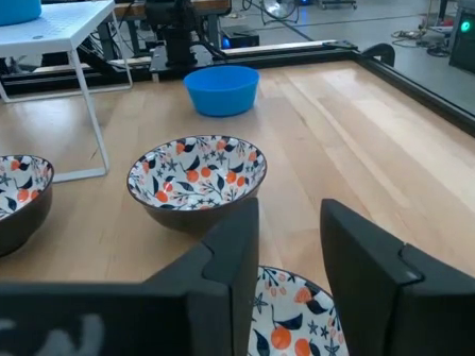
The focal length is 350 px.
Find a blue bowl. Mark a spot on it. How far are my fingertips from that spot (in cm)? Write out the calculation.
Where the fingertips would meet: at (291, 224), depth ~ 10.9 cm
Blue bowl: at (230, 101), depth ~ 53.7 cm
Forward = object depth - fingertip depth = 53.7 - 10.9 = 42.8 cm
Right of the fingertips ~ -5.3 cm
Down from the fingertips ~ -11.9 cm
Straight-line distance = sqrt(forward**2 + right**2 + down**2) = sqrt(42.8**2 + (-5.3)**2 + (-11.9)**2) = 44.7 cm
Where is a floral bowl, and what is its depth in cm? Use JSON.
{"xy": [295, 328], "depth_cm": 19.3}
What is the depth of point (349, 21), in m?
3.593
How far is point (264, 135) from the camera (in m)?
0.489
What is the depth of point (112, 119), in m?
0.564
